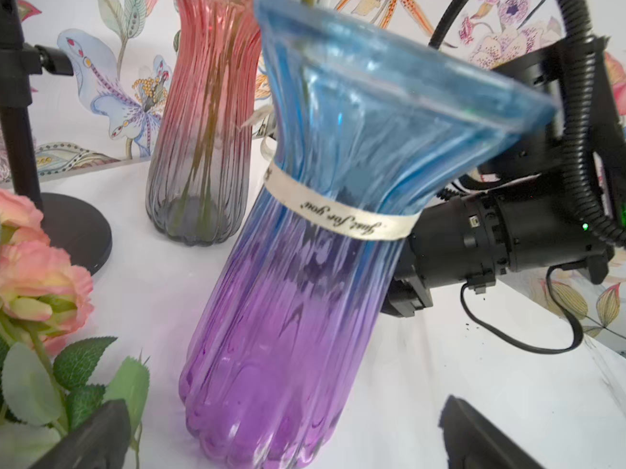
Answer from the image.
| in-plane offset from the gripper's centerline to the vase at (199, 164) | Left 8cm, up 1cm. |
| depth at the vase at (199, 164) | 29cm. |
